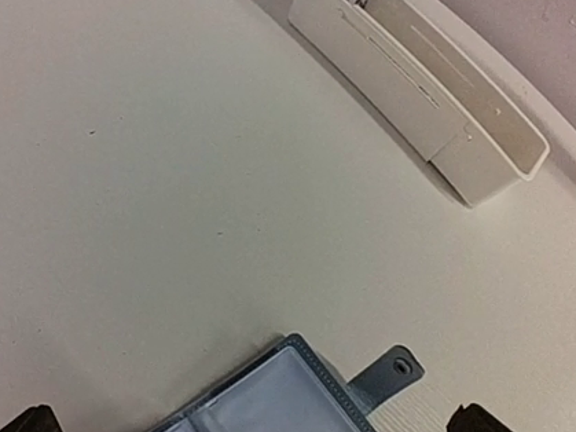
- Please tell me the depth of the spot at (315, 130) as seen from the camera. No need to be exact.
- Depth: 35 centimeters.
- Depth estimate for the spot at (25, 337), please. No need to be exact.
- Estimated at 19 centimeters.
- How far away does the spot at (424, 143) sit from the point where this was shot? No need to be exact.
- It's roughly 38 centimeters from the lens.
- Is it more than 10 centimeters from the camera to the spot at (65, 35)?
- Yes
- please estimate depth for the spot at (485, 428)
No need to be exact.
- 8 centimeters from the camera.
- What's the range from the camera to the spot at (488, 292)? No need to be exact.
- Estimated at 34 centimeters.
- The spot at (54, 76): less than 50 centimeters from camera?
- Yes
